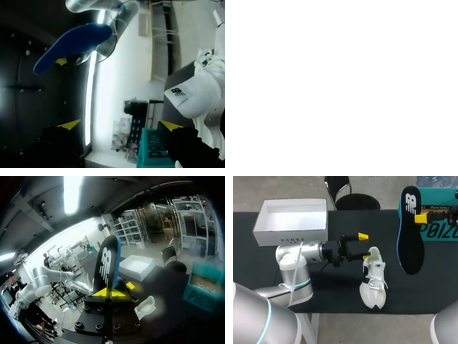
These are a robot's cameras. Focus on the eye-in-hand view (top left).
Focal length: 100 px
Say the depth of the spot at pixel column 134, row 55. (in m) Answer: roughly 3.111 m
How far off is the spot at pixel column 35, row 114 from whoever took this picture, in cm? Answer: roughly 194.0 cm
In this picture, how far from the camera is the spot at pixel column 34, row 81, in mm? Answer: roughly 1929 mm
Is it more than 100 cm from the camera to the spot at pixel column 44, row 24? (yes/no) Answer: yes
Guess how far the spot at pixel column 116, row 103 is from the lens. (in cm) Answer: roughly 319.0 cm
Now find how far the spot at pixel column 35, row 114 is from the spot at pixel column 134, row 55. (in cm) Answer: roughly 326.4 cm
